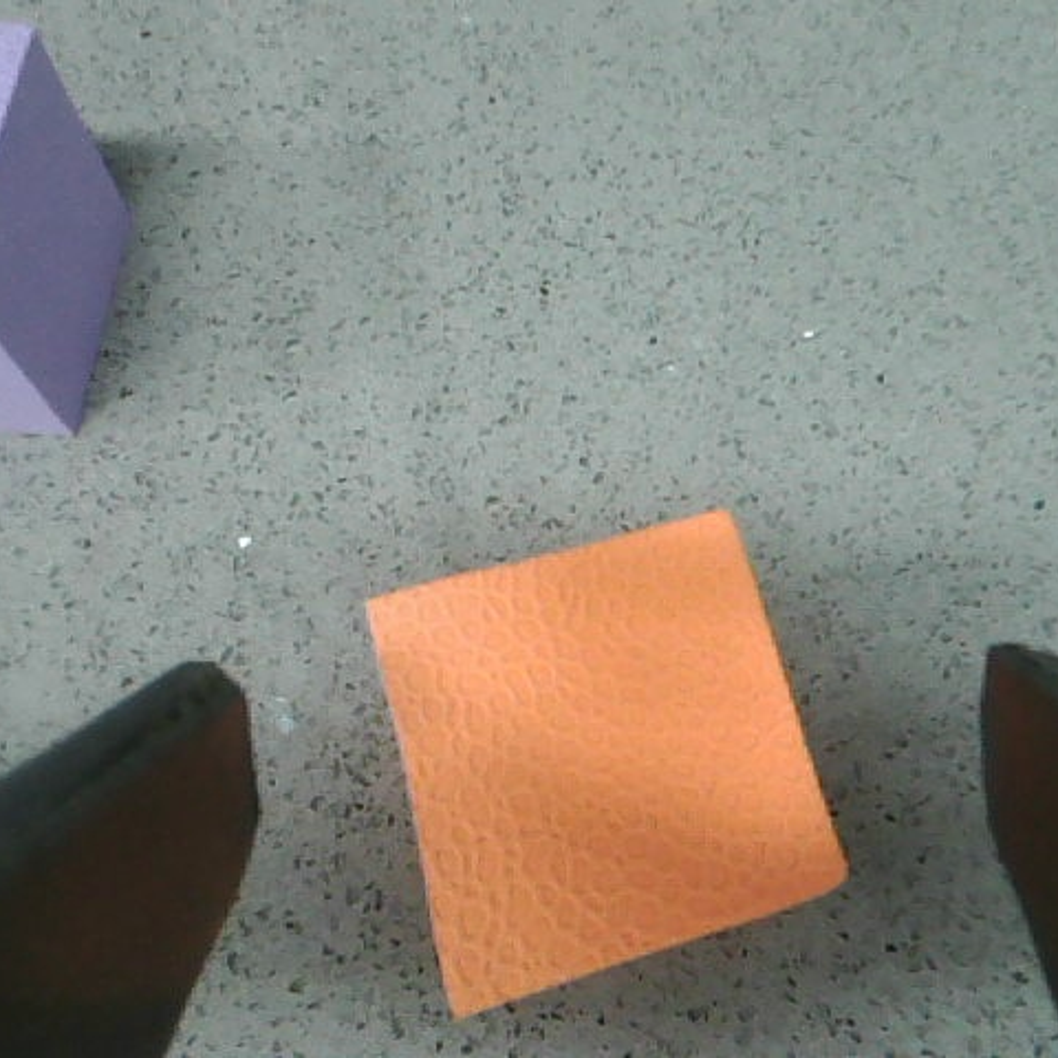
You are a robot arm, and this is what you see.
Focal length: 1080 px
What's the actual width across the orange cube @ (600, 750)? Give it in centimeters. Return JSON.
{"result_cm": 5.7}
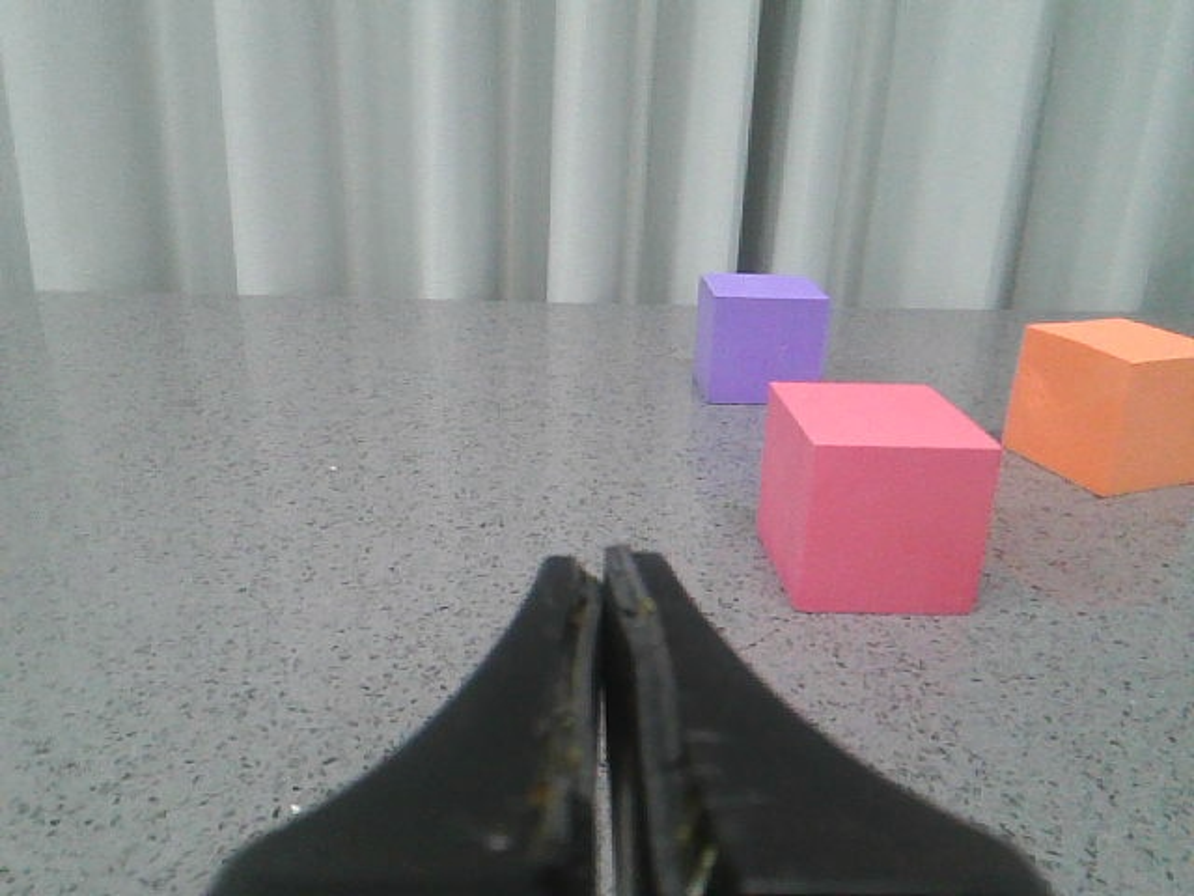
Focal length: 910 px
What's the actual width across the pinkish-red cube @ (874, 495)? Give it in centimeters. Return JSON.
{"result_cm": 8.1}
